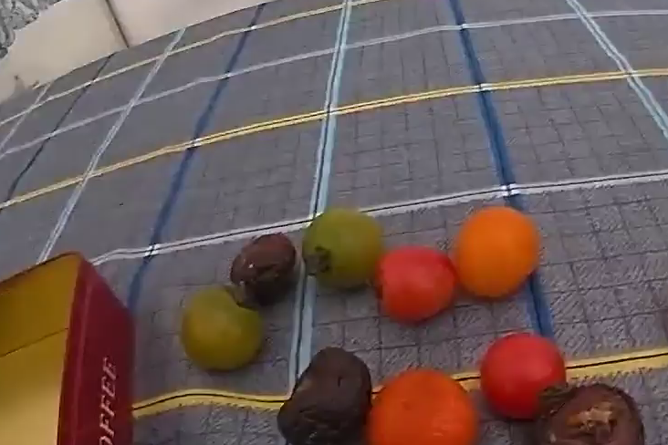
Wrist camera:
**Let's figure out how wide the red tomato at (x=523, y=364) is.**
0.032 m

